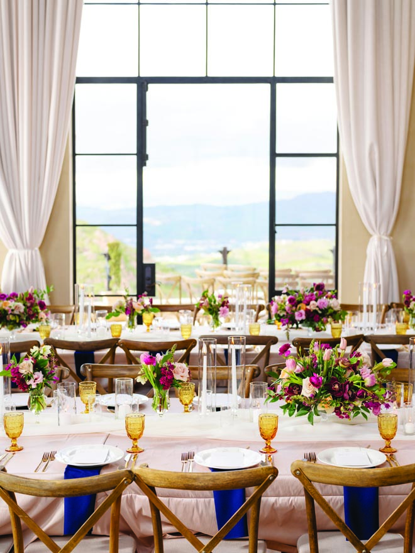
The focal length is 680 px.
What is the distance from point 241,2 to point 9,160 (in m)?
2.91

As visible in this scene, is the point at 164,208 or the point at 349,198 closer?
the point at 349,198

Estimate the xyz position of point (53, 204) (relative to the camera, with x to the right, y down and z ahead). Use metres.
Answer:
(-1.57, -0.73, 6.89)

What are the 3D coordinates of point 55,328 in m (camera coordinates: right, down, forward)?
(-1.16, 0.40, 5.18)

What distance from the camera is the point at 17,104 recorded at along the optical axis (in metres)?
6.67

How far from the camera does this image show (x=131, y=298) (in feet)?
17.5

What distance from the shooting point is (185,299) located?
13938 mm

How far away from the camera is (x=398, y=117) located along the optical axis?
21.9ft

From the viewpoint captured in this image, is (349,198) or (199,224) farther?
(199,224)

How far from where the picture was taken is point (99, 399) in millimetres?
3152

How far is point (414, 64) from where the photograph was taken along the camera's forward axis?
6.70 metres

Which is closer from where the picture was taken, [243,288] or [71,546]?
[71,546]

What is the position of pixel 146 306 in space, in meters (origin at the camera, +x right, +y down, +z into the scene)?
(-0.47, 0.23, 5.22)

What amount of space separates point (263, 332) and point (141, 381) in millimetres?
2351

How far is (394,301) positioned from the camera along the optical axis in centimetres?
674

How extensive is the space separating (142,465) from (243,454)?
0.54 meters

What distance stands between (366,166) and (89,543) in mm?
5270

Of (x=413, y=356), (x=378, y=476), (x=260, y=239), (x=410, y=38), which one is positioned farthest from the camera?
(x=260, y=239)

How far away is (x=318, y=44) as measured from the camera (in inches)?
282

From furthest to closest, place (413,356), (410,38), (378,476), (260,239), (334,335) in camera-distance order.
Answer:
1. (260,239)
2. (410,38)
3. (334,335)
4. (413,356)
5. (378,476)

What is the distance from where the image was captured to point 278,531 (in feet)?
7.37

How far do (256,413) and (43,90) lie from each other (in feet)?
16.0

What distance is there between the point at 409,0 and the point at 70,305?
4480 millimetres
